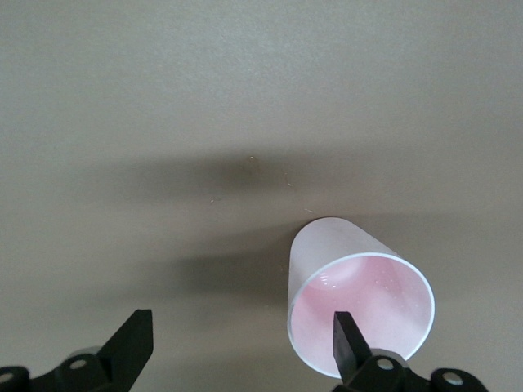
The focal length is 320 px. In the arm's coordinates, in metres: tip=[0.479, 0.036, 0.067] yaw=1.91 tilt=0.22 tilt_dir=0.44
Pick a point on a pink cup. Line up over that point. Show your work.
Pink cup: at (359, 306)
Going straight down, the gripper lands at: (247, 250)
Gap right in the image ≈ 0.075 m
Gap up in the image ≈ -0.025 m
Image right, in the arm's axes = (cos(yaw), sin(yaw)) = (cos(1.91), sin(1.91)) = (-0.333, 0.943)
Image up, in the arm's axes = (-sin(yaw), cos(yaw)) = (-0.943, -0.333)
Move = gap right × image right + gap up × image up = 0.075 × (-0.333, 0.943) + (-0.025) × (-0.943, -0.333) = (-0.001, 0.079) m
Target = tip + move = (0.479, 0.036) + (-0.001, 0.079) = (0.478, 0.115) m
Distance to move = √((-0.001)² + 0.079²) = 0.079 m
Lined up already (within 0.02 m)? 0.079 ≥ 0.02, so no
